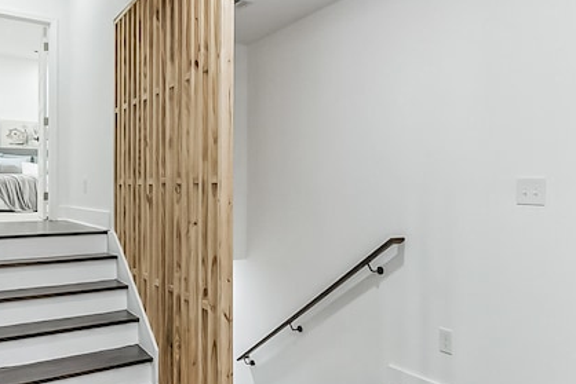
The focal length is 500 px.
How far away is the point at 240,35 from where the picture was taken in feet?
14.4

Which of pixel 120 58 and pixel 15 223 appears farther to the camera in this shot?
pixel 15 223

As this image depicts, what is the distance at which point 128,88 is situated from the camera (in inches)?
140

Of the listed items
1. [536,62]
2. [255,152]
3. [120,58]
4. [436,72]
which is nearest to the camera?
[536,62]

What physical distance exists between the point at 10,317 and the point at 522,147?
2.98 m

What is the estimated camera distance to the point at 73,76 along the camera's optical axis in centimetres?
491

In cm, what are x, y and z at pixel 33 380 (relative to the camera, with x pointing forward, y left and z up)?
(259, 136, -101)

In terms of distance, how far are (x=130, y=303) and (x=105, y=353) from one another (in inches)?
15.4

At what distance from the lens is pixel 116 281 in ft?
11.5

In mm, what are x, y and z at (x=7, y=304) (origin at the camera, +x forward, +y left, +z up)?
(2903, 1695, -683)

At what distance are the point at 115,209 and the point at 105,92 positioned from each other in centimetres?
107

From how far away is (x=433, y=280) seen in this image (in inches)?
112

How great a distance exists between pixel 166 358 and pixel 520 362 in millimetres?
1855

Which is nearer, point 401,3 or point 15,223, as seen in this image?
point 401,3

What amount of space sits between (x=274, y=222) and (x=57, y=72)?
2.81 meters

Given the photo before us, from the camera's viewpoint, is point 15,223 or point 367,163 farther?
point 15,223

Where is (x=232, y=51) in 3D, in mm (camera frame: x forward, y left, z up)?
(2344, 265, 661)

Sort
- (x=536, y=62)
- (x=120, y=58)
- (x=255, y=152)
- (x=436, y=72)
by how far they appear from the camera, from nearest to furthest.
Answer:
(x=536, y=62) < (x=436, y=72) < (x=120, y=58) < (x=255, y=152)

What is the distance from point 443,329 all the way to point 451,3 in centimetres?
176

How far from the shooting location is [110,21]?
4.06 m

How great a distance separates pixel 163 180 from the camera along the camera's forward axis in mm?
2955

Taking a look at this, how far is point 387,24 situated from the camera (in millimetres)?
3169

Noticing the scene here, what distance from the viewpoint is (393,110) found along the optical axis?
3.13m
